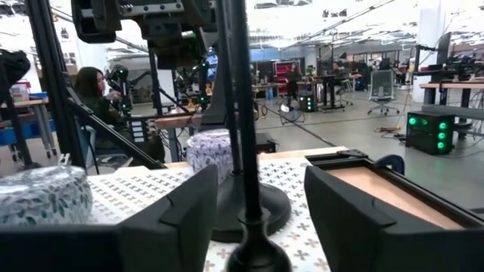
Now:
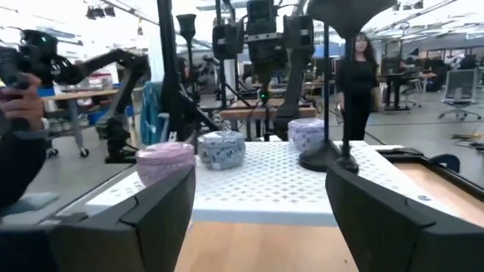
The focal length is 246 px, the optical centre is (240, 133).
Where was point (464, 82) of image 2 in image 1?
[383, 82]
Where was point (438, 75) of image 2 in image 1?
[363, 76]
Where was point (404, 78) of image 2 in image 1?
[336, 79]
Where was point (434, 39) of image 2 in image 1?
[357, 44]
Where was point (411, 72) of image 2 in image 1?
[342, 74]
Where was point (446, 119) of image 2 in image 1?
[373, 115]
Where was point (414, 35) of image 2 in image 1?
[342, 40]
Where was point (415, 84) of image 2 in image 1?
[346, 84]
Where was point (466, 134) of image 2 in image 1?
[390, 127]
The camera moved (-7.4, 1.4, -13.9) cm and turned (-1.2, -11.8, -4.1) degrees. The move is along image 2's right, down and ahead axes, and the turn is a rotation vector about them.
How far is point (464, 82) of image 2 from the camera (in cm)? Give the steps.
Match in image 1: (383, 82)
Lens distortion: small
Corrected for the turn = (383, 82) rotated by (1.2, 11.8, 4.1) degrees = (467, 82)
Disparity in x = 467 - 464 = 3 px, too small to triangulate
Depth by eye ≈ 459.4 cm
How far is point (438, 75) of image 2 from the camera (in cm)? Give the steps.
Match in image 1: (363, 76)
Lens distortion: small
Corrected for the turn = (363, 76) rotated by (1.2, 11.8, 4.1) degrees = (440, 74)
Disparity in x = 440 - 438 = 2 px, too small to triangulate
Depth by eye ≈ 490.3 cm
